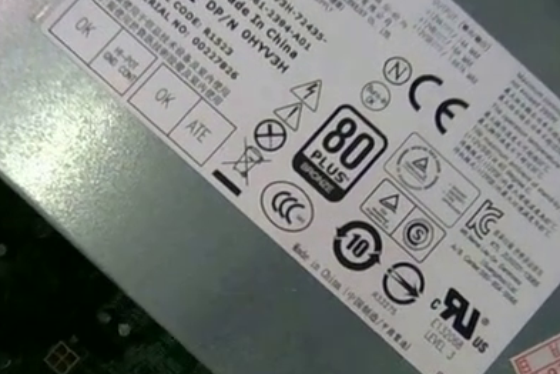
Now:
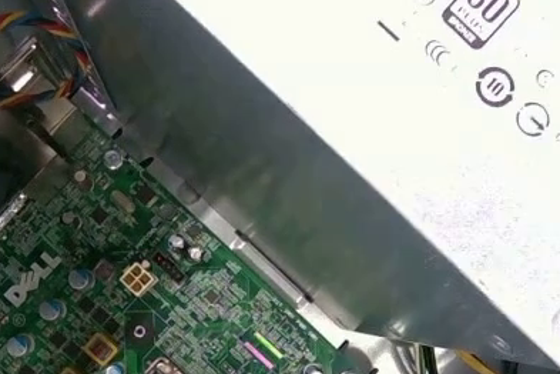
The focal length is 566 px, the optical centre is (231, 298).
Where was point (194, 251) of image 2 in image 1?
[123, 328]
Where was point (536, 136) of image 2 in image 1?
[407, 303]
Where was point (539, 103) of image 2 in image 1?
[410, 264]
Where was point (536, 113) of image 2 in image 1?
[407, 276]
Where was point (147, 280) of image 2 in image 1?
[73, 359]
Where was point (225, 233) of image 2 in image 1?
hidden
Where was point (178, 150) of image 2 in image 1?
hidden
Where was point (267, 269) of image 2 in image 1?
hidden
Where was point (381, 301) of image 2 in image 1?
out of view
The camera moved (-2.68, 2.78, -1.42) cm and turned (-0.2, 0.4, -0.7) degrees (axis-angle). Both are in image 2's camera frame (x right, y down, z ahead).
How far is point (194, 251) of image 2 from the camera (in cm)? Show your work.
In image 1: (123, 328)
Lens distortion: small
Corrected for the turn = (123, 328) rotated by (0.2, -0.4, 0.7) degrees = (119, 325)
Shift in x = 119 − 194 = -75 px
Pixels from centre = 119 − 231 = -112 px
Depth = (focal length × move right − pixels from centre × move ahead) ÷ shift = (566 × (-2.68) − (-112) × (-1.42)) ÷ (-75) = (-1516.88 − 159.04) ÷ (-75) = -1675.92 ÷ (-75) = 22.3 cm
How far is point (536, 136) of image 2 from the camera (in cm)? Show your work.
In image 1: (407, 303)
Lens distortion: small
Corrected for the turn = (407, 303) rotated by (0.2, -0.4, 0.7) degrees = (403, 303)
Shift in y = 303 − 136 = 167 px
Pixels from centre = 303 − 298 = 5 px
Depth = (focal length × move down − pixels from centre × move ahead) ÷ shift = (566 × 2.78 − 5 × (-1.42)) ÷ 167 = (1573.48 − (-7.1)) ÷ 167 = 1580.58 ÷ 167 = 9.5 cm
